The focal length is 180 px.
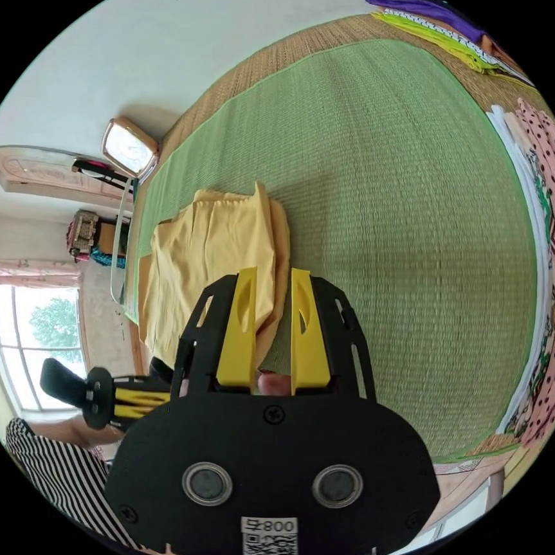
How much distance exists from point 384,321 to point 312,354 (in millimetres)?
132

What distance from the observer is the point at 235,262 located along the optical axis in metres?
0.27

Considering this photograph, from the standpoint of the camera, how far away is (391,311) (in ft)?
0.52

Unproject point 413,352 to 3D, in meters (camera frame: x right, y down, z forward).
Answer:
(0.135, 0.074, 0.141)

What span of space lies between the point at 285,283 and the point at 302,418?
17.7 centimetres

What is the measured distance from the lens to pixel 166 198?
1.717ft

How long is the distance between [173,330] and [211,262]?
0.731ft

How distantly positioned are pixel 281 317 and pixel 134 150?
1179mm

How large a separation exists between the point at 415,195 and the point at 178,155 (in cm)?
71.8

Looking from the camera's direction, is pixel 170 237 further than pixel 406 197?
Yes

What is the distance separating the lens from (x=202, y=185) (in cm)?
37.6

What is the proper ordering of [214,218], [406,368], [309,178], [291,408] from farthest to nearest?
1. [214,218]
2. [309,178]
3. [406,368]
4. [291,408]

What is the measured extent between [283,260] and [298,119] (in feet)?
0.80

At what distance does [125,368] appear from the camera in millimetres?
2254

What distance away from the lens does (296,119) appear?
0.759 feet

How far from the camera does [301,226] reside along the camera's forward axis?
0.22 m

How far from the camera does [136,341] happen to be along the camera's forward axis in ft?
8.02

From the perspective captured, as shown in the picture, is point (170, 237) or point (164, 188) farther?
point (164, 188)

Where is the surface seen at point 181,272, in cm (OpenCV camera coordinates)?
(-20.7, -1.0, 35.6)

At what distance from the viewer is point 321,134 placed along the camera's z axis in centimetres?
20.7

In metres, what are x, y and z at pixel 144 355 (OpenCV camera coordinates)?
(-2.253, 1.325, 2.398)

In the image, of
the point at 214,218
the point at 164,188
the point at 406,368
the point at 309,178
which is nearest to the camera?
the point at 406,368

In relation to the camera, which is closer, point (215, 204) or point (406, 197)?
point (406, 197)
